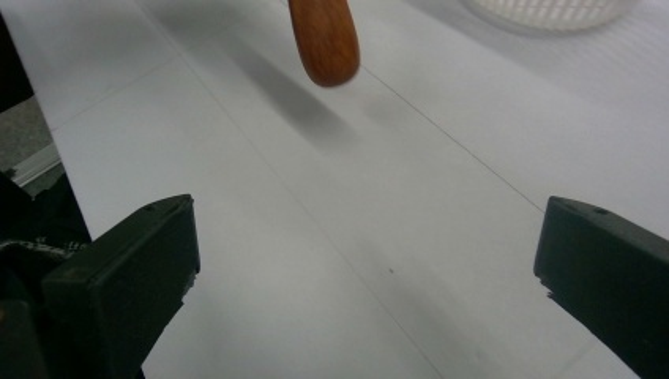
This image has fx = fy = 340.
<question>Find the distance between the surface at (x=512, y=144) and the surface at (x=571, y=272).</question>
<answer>Around 12.8 cm.</answer>
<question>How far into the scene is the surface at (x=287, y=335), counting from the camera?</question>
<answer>Around 16.3 cm.</answer>
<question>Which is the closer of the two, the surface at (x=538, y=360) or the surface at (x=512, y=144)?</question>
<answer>The surface at (x=538, y=360).</answer>
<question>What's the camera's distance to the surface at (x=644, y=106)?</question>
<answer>Around 19.2 cm.</answer>
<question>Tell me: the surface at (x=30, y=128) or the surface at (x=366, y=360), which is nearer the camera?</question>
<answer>The surface at (x=366, y=360).</answer>
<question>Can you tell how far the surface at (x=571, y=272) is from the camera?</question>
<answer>Around 8.1 cm.</answer>
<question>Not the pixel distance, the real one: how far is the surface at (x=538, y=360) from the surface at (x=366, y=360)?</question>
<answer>Around 7.3 cm.</answer>
